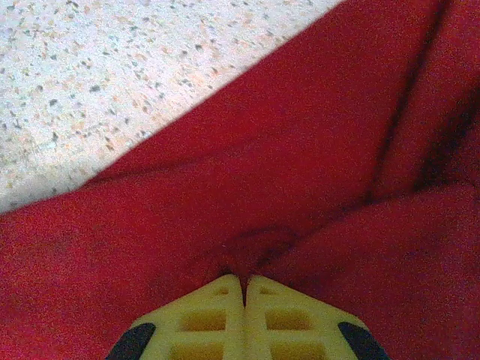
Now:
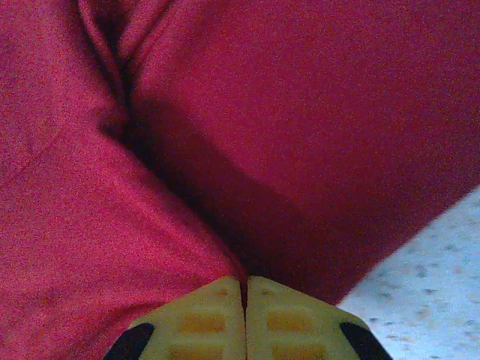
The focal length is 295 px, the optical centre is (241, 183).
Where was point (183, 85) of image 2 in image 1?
out of view
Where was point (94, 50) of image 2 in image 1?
out of view
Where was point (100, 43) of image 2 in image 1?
out of view
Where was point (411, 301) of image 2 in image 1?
out of view
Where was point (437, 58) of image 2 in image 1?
out of view
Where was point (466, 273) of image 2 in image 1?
out of view
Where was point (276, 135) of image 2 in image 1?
out of view
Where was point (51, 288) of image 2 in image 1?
out of view
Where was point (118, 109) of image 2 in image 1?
out of view
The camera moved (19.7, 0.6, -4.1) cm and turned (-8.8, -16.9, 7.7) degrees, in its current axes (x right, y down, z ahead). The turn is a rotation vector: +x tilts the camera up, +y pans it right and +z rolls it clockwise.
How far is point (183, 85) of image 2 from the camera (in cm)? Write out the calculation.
In image 1: out of view, so can't triangulate
Depth by eye ≈ 11.3 cm
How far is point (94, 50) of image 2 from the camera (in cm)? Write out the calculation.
In image 1: out of view, so can't triangulate
Depth by eye ≈ 12.0 cm
